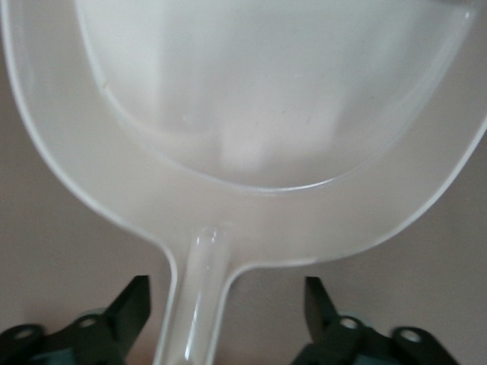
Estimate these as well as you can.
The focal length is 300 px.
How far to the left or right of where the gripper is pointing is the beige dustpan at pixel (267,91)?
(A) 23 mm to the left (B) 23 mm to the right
(B)
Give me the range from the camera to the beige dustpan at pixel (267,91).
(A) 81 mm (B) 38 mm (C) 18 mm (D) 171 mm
(D)
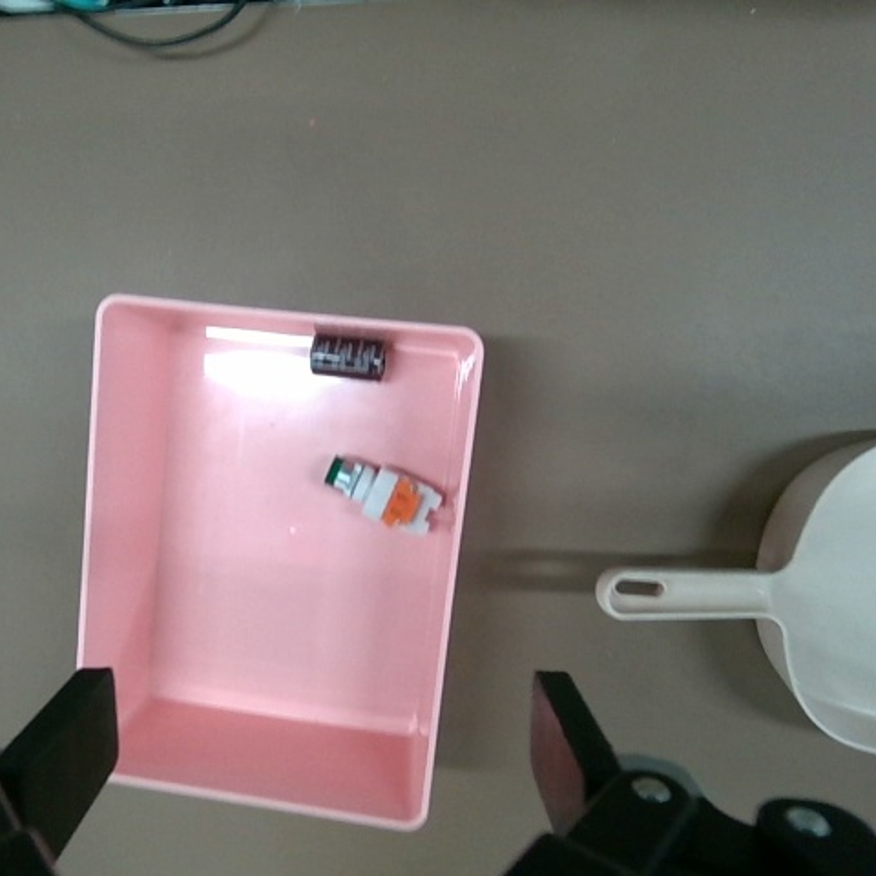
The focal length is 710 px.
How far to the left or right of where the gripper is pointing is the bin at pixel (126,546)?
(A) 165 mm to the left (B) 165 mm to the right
(A)
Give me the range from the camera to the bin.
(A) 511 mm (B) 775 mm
(A)
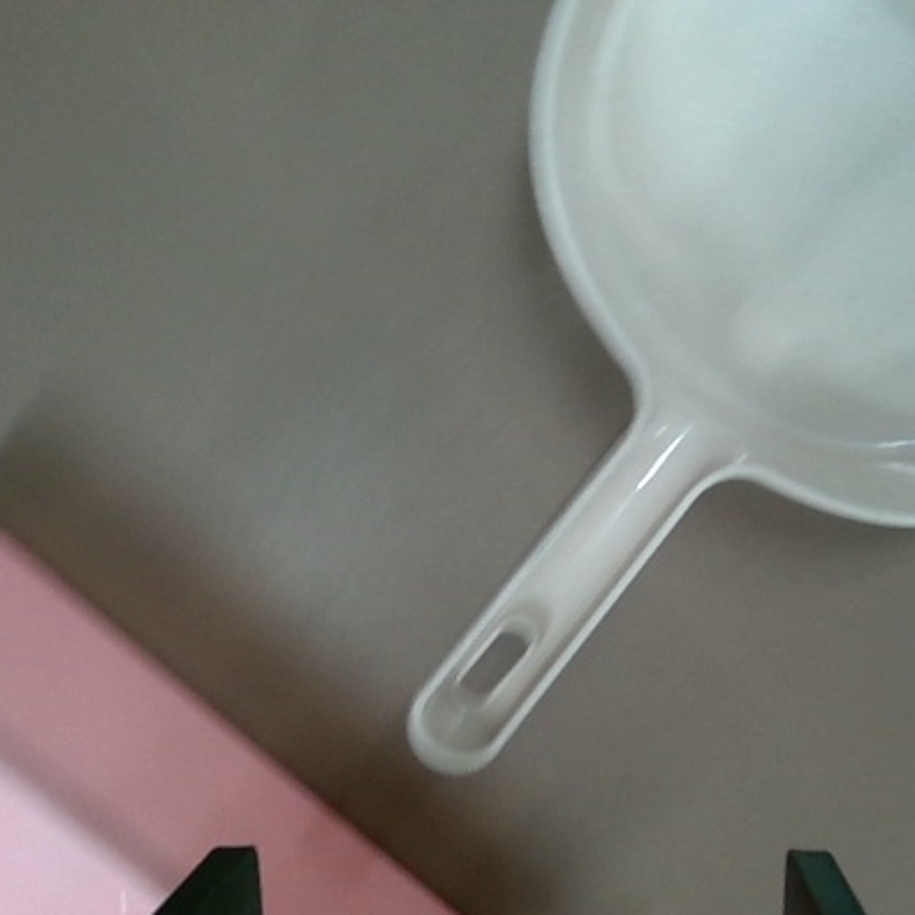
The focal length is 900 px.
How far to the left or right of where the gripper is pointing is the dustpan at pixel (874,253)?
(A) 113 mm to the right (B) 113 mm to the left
(A)
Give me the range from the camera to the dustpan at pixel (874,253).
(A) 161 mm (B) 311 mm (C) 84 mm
(B)
